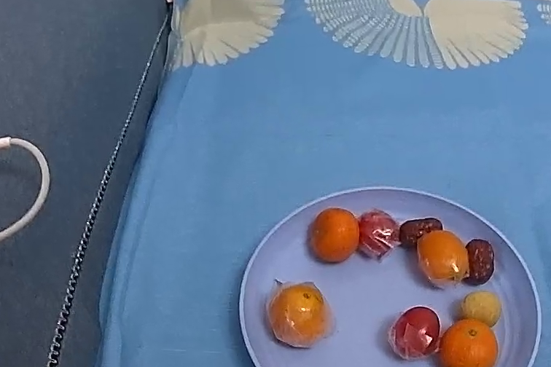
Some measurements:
Width-wise, the oval orange fruit at pixel [442, 253] comes in at 4 cm.
distance from the round orange at pixel [469, 348] to the oval orange fruit at pixel [442, 253] is roughly 8 cm
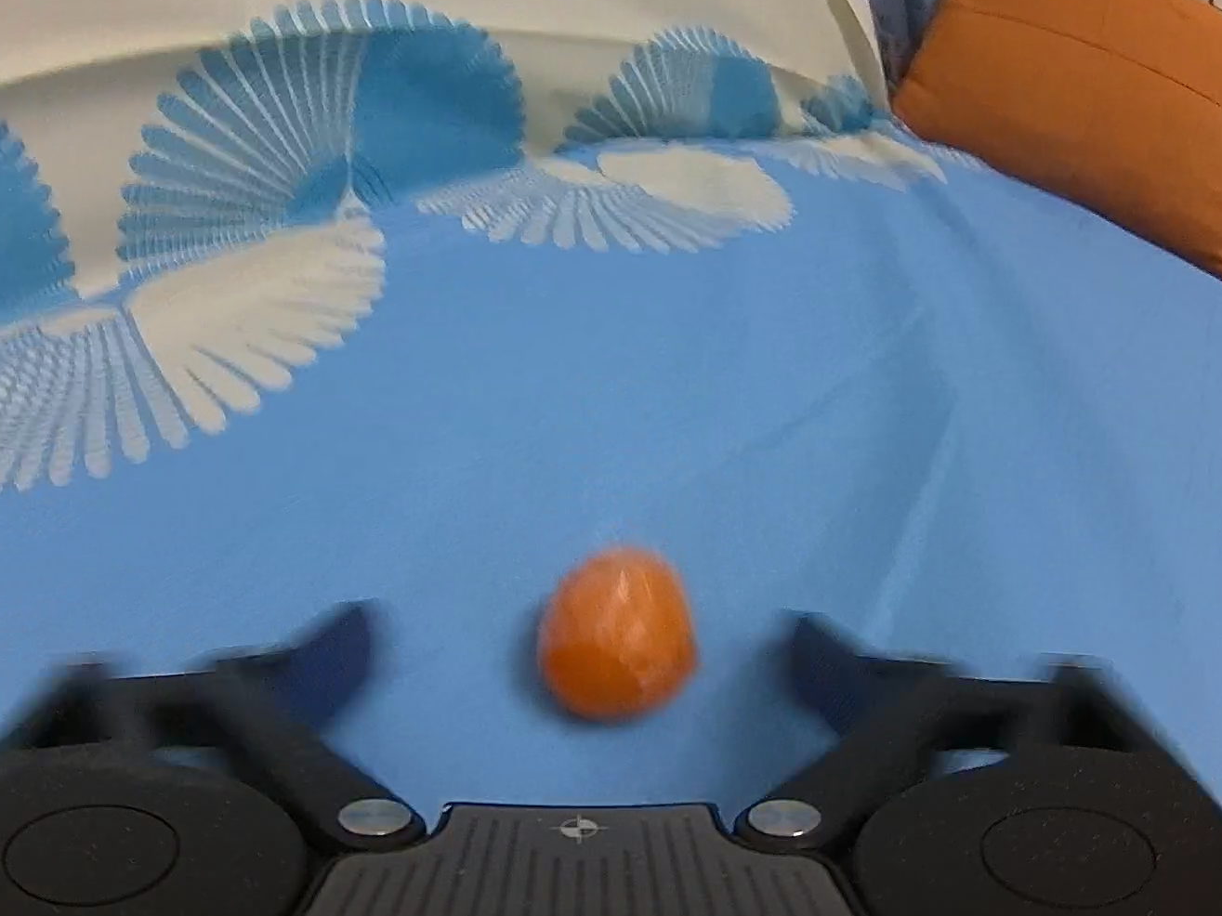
Width-wise, the small orange at pixel [615, 641] comes in at 3 cm.
distance from the orange cushion at pixel [1096, 84] to the blue sheet at pixel [936, 411] is roughly 73 cm
